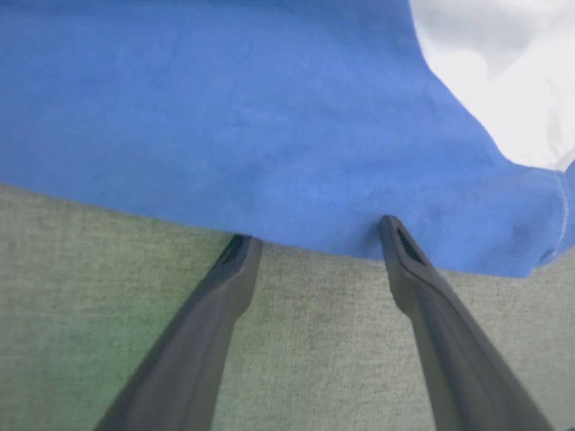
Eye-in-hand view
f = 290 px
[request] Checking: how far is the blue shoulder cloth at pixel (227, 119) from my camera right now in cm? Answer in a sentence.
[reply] The blue shoulder cloth at pixel (227, 119) sits 10.5 cm from the camera.
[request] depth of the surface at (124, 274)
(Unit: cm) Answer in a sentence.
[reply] Along the camera's viewing axis, the surface at (124, 274) is 9.8 cm out.
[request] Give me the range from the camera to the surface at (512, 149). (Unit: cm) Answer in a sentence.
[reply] Seen from the camera, the surface at (512, 149) lies at a depth of 14.1 cm.
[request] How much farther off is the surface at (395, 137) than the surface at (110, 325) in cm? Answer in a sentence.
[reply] The camera's distance to the surface at (395, 137) is greater than its distance to the surface at (110, 325) by 2.4 cm.
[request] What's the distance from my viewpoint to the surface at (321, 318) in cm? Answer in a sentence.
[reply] The surface at (321, 318) appears at a camera distance of 11.6 cm.
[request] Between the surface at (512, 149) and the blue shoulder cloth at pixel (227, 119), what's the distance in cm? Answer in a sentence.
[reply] The estimated distance from the blue shoulder cloth at pixel (227, 119) to the surface at (512, 149) is 14.2 cm.
